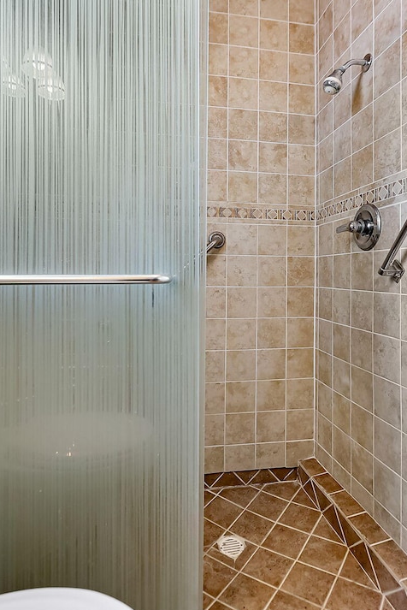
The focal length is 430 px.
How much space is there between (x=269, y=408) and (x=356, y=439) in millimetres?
522

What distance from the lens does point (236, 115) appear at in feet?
6.90

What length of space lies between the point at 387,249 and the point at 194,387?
3.14 feet

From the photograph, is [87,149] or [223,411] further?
[223,411]

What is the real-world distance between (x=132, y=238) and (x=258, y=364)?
1.40m

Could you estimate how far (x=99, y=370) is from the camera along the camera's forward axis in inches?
39.7

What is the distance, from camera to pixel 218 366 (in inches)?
86.7

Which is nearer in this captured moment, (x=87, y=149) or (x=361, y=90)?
(x=87, y=149)

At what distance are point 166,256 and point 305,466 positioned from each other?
64.7 inches

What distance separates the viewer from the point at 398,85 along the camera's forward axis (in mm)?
1460

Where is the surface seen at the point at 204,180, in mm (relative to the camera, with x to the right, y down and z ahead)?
(3, -306, 1029)

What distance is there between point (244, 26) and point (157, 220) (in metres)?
1.66

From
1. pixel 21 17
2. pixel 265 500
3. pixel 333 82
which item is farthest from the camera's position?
pixel 265 500

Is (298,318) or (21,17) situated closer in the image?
(21,17)

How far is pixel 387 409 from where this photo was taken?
1592 millimetres

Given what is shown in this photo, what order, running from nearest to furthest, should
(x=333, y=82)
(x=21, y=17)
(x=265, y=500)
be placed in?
(x=21, y=17), (x=333, y=82), (x=265, y=500)

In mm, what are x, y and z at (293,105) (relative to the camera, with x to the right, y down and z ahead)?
(472, -1044, 2157)

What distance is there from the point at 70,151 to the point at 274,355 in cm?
158

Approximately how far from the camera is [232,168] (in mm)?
2126

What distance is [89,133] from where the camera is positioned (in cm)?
95

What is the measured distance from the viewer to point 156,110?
975 mm

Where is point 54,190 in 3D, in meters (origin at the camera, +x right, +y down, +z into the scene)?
(-0.33, -0.26, 0.95)

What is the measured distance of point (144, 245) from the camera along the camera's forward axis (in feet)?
3.26
